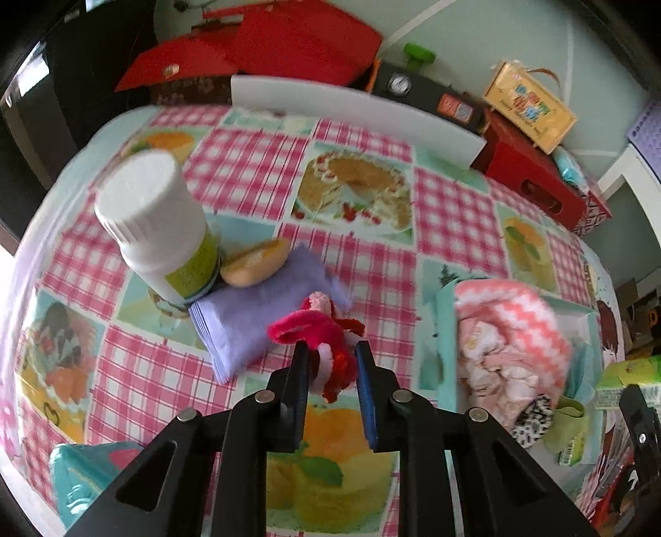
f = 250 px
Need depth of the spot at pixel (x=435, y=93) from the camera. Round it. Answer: Maybe 10 inches.
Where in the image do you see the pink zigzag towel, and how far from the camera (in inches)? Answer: (x=533, y=305), 6 inches
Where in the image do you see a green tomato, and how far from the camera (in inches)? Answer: The camera can't see the green tomato from here.
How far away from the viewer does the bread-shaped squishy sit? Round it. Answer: Looks like 6 inches.
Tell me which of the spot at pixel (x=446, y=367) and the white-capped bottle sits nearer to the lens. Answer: Should be the white-capped bottle.
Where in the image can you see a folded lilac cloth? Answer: (x=256, y=318)
